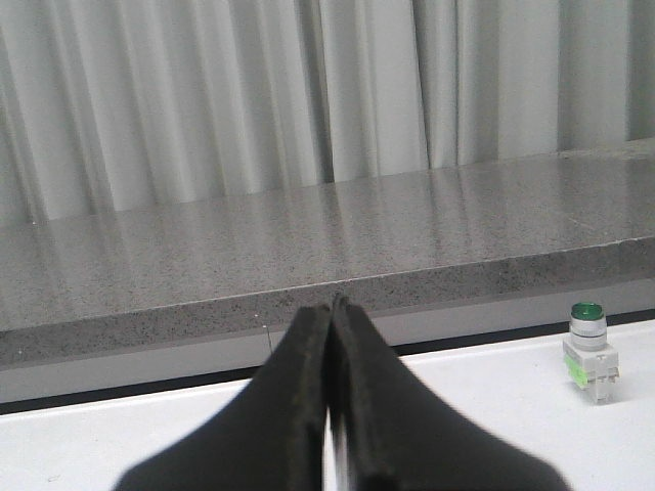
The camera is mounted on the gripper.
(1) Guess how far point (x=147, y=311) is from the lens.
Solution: 51.8 centimeters.
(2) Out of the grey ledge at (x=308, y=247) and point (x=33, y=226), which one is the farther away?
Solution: Point (x=33, y=226).
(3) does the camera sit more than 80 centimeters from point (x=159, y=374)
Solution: No.
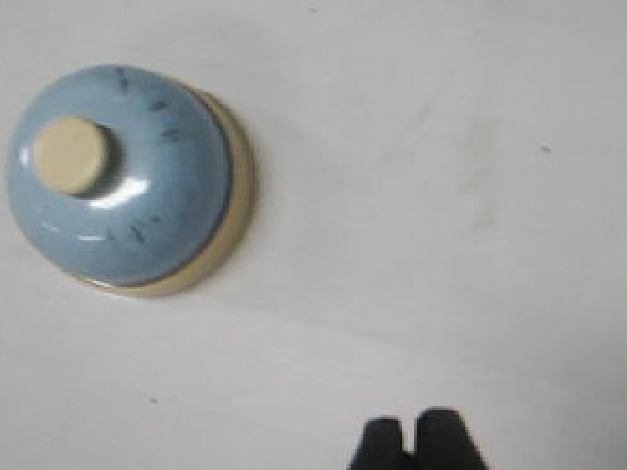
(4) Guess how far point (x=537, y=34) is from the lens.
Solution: 26.0 centimeters.
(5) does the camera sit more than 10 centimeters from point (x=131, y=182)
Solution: Yes.
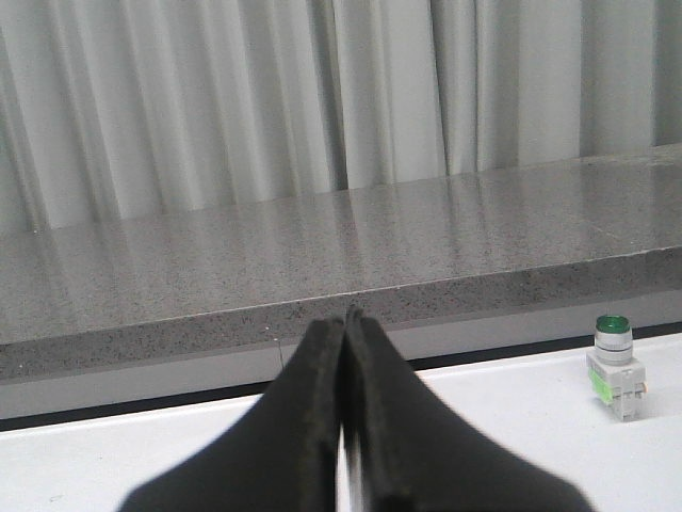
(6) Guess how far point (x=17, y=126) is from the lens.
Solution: 105.2 centimeters.
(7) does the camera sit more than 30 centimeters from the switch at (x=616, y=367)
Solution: Yes.
